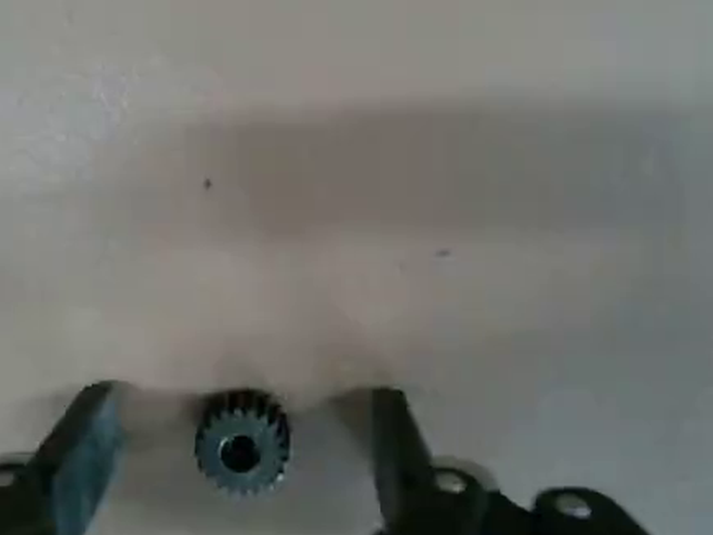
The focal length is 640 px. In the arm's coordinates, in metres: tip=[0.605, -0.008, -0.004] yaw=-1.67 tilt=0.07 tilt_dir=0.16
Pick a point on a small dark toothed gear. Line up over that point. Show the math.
Small dark toothed gear: pixel (245, 427)
Where the gripper would land: (244, 412)
Error right in the image: about 0.001 m
Error up in the image: about 0.001 m
Image right, in the arm's axes = (cos(yaw), sin(yaw)) = (cos(-1.67), sin(-1.67)) = (-0.099, -0.995)
Image up, in the arm's axes = (-sin(yaw), cos(yaw)) = (0.995, -0.099)
Move = error right * image right + error up * image up = 0.001 * (-0.099, -0.995) + 0.001 * (0.995, -0.099) = (0.001, -0.001) m
New position = tip + move = (0.605, -0.008) + (0.001, -0.001) = (0.606, -0.009) m
Length of the move = sqrt(0.001^2 + (-0.001)^2) = 0.001 m
Already lined up (within 0.02 m)? 0.001 < 0.02, so yes
